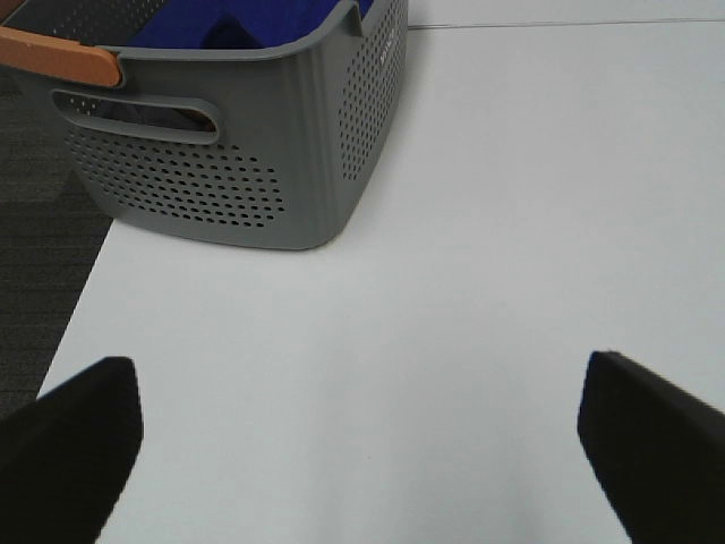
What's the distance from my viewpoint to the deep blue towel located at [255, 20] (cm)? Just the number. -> 52.4
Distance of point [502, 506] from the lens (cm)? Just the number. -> 33.5
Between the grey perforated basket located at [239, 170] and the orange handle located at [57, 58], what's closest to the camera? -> orange handle
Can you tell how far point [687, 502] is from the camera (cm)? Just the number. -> 8.8
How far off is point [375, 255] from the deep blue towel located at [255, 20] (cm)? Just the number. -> 25.1
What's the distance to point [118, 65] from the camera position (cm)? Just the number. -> 32.8
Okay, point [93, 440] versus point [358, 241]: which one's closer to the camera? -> point [93, 440]
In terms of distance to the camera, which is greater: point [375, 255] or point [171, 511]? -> point [375, 255]
